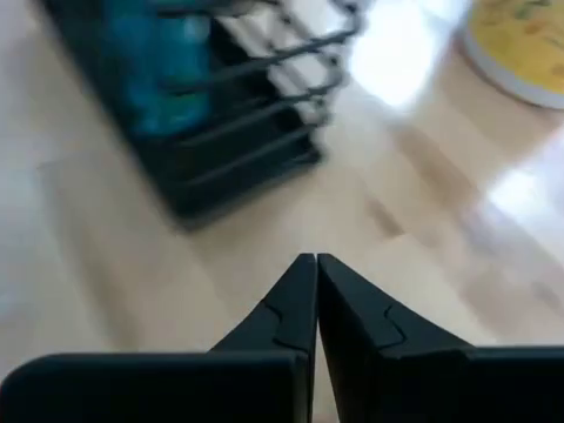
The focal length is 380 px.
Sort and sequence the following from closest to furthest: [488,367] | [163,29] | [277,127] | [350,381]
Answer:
1. [488,367]
2. [350,381]
3. [163,29]
4. [277,127]

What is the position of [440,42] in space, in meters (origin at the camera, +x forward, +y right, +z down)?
(0.264, 0.110, -0.118)

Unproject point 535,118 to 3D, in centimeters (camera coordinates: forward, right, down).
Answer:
(24.1, 16.2, -6.0)

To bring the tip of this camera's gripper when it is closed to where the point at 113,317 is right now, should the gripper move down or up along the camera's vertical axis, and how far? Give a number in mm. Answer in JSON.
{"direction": "down", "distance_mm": 23}

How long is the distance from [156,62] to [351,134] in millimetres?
107

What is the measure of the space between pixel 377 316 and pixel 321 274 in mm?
24

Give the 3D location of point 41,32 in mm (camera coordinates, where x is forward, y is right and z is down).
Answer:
(211, -133, -99)

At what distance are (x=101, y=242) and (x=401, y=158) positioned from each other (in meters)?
0.153

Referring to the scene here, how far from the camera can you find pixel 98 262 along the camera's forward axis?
0.511 ft

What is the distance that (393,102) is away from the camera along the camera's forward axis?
22.8cm

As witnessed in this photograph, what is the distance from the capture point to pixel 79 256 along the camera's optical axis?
0.156 meters

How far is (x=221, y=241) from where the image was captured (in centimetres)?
16.9

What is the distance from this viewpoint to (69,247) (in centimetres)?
15.7

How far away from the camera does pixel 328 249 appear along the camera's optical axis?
0.174 meters

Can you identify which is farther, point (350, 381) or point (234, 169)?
point (234, 169)

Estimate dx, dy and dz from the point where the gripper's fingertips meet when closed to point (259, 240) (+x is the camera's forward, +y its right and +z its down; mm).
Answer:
(63, -22, -5)

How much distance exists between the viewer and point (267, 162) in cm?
18.7

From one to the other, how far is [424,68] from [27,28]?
9.32 inches

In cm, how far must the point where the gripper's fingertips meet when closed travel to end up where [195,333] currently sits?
6.7

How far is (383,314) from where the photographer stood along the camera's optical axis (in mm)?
70

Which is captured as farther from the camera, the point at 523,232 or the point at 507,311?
the point at 523,232

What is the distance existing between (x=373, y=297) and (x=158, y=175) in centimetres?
12.5

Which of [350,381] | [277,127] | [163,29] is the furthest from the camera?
[277,127]

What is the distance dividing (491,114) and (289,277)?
0.211 meters

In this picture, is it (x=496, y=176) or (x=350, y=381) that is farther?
(x=496, y=176)

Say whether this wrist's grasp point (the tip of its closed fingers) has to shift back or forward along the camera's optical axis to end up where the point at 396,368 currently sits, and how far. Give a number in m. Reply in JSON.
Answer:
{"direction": "back", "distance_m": 0.057}

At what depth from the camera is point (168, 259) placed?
161 mm
